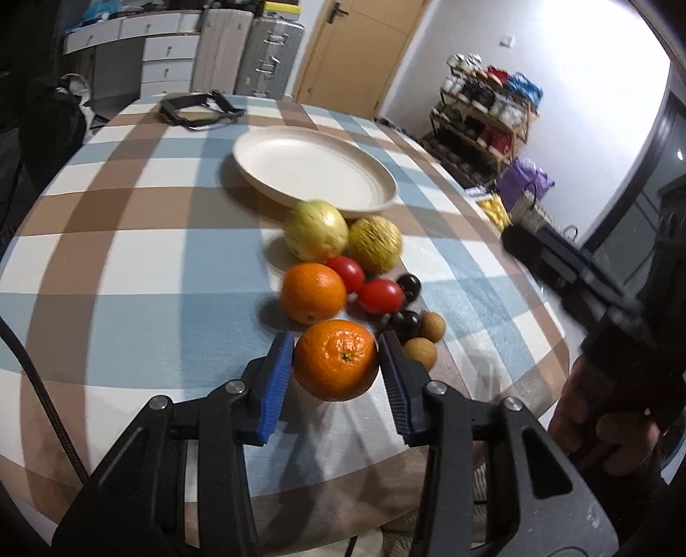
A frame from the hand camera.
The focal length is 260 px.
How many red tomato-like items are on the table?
Two

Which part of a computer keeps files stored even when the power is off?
The hard drive or SSD

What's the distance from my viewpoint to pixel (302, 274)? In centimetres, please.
15.3

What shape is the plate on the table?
Round

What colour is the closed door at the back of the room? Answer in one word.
Brown

